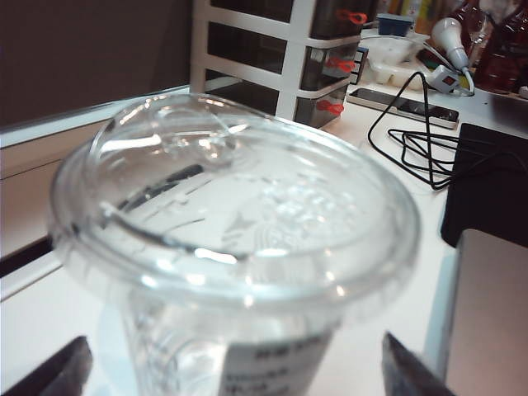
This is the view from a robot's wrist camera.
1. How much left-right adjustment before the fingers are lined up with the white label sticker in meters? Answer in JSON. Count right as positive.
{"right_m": 0.011}
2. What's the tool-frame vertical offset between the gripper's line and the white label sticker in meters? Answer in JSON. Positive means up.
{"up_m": -0.003}
